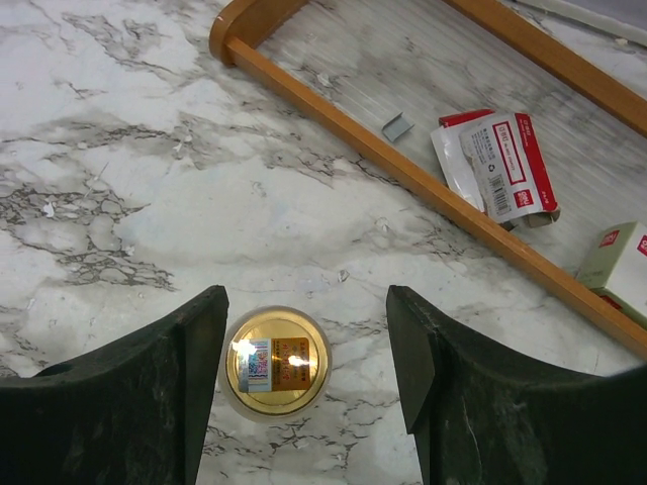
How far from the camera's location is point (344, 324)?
243mm

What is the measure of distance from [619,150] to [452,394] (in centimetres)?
32.9

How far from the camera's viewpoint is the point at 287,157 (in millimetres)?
273

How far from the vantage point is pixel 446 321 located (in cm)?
10.5

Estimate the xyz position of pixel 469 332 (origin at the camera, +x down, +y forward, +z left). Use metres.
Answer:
(0.022, 0.097, -0.035)

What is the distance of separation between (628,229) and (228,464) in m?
0.28

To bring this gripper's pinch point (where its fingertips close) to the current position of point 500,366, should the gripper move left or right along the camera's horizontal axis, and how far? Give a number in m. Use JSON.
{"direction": "right", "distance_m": 0.040}

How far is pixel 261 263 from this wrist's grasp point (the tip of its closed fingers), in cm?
10.4

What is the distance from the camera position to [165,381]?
89 millimetres

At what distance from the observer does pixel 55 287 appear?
0.741 ft

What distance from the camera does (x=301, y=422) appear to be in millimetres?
223

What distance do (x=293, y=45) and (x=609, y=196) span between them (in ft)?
0.87

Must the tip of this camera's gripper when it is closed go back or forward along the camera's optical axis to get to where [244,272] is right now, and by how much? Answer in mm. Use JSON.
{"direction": "forward", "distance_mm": 95}

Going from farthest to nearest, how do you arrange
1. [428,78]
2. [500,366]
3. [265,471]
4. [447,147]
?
[428,78] → [447,147] → [265,471] → [500,366]

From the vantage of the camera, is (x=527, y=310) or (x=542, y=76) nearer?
(x=527, y=310)

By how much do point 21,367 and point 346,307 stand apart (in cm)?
18.2

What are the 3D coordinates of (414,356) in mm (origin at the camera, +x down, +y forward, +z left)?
(30, 108, -24)

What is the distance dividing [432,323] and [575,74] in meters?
0.31

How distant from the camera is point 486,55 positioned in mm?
325

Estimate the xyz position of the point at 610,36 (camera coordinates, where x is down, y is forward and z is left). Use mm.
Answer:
(-190, 361, -261)

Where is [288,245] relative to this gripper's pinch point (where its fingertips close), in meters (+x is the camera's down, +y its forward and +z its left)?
(-0.018, 0.105, 0.017)

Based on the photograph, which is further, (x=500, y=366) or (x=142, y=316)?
(x=142, y=316)

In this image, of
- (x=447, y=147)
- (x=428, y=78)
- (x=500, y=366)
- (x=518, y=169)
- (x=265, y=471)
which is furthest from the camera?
(x=428, y=78)

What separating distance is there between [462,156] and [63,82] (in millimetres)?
275

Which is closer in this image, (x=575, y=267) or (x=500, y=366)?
(x=500, y=366)

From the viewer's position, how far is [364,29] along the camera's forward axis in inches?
12.46

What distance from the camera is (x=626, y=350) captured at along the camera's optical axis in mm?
265
